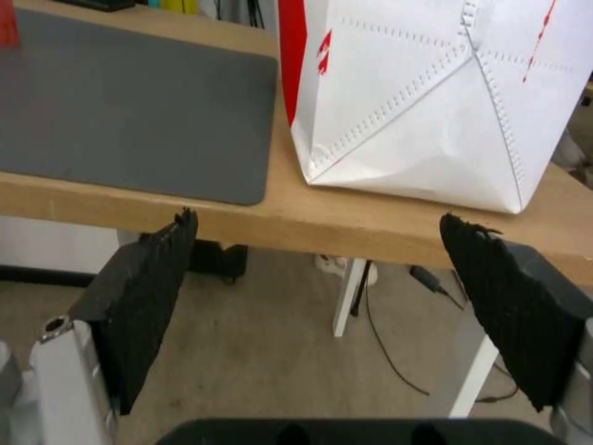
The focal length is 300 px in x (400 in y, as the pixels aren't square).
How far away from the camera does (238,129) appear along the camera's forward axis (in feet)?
1.021

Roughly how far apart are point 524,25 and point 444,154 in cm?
7.6

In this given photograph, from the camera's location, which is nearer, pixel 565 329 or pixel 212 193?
pixel 565 329

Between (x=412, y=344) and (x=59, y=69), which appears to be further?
(x=412, y=344)

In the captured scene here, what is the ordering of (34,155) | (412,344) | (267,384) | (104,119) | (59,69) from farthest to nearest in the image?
(412,344) → (267,384) → (59,69) → (104,119) → (34,155)

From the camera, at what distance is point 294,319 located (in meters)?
1.126

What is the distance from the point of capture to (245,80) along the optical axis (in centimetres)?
43.2

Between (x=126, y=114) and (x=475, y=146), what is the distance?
0.316m

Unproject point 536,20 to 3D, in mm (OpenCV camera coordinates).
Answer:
(155, -97, 193)

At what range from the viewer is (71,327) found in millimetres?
72

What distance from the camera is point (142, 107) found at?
0.315 meters

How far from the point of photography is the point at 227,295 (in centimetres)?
115.2

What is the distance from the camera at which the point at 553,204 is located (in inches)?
11.33

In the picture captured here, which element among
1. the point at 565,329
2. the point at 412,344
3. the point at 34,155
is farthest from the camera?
the point at 412,344

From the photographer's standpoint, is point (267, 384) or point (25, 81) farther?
point (267, 384)

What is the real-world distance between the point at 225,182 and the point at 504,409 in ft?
3.784

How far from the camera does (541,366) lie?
7.9 centimetres

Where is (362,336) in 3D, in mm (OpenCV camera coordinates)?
(246, 324, 1120)

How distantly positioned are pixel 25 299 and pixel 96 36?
93.3 cm

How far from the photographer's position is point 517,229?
0.802ft

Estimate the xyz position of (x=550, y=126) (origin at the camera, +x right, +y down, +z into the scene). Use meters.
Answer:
(0.191, -0.053, 0.223)

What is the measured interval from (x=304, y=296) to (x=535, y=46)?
3.526 ft

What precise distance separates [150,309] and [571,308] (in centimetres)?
11.4
